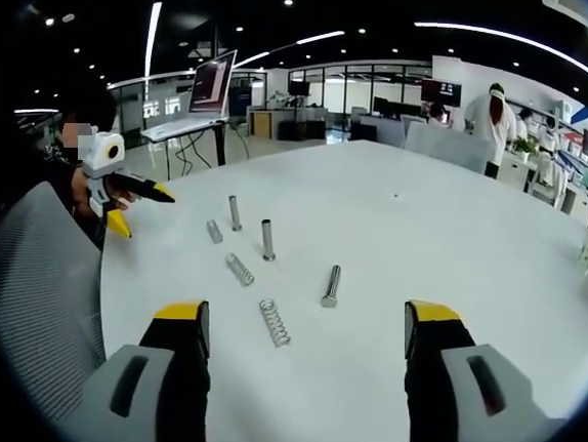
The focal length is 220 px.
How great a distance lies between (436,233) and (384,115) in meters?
4.026

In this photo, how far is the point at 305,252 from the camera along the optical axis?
32.5 cm

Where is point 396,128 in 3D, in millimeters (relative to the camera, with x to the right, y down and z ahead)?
(1755, -1576, 3184)

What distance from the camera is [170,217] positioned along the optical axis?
0.417 metres

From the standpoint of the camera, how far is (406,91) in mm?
3930

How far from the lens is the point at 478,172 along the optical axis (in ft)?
2.732

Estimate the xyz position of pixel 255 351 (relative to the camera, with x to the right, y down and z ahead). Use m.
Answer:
(-0.037, 0.124, 0.178)

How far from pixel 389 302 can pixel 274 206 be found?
318mm

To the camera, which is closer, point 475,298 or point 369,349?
point 369,349

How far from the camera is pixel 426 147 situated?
101.8cm

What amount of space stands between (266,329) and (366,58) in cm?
616.1

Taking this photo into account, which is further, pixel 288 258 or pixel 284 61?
pixel 284 61

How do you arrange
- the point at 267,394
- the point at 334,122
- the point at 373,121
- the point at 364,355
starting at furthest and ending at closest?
1. the point at 334,122
2. the point at 373,121
3. the point at 364,355
4. the point at 267,394

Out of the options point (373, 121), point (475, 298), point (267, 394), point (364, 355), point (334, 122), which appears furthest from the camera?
point (334, 122)

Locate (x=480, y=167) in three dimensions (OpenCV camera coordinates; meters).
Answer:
(1.001, -0.283, 0.817)

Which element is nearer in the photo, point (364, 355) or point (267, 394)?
point (267, 394)

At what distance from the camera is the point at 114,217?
21.8cm

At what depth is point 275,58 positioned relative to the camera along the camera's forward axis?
4.973 m

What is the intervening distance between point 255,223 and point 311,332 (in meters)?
0.252

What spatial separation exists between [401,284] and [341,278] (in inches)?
3.23

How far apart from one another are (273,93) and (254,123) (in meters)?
1.511

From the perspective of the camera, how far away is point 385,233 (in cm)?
37.8

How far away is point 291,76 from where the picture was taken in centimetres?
555.1
